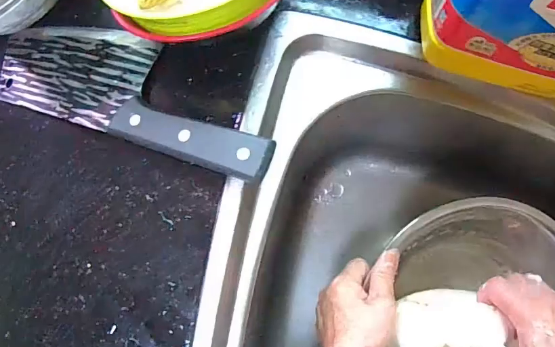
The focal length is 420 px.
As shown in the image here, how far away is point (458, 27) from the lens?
0.226m

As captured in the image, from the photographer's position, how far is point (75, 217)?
0.936 feet

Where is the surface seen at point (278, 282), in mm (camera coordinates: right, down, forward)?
(0, 121, 455)

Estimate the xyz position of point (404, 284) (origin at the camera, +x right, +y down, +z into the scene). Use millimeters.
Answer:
(160, 138, 494)

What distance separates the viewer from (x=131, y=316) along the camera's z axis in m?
0.271

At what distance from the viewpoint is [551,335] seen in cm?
23.4

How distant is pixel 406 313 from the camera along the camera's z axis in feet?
1.105

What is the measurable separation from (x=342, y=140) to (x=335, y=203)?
0.073m

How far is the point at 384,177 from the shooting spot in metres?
0.474

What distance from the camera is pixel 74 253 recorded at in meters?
0.281

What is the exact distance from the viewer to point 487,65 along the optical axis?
0.845 feet

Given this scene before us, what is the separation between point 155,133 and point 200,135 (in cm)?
3.2

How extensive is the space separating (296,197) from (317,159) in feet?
0.161

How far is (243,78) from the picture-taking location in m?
0.292

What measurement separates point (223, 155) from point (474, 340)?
23.8 cm

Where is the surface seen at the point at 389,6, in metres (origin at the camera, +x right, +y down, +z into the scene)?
(0.080, -0.133, 0.295)
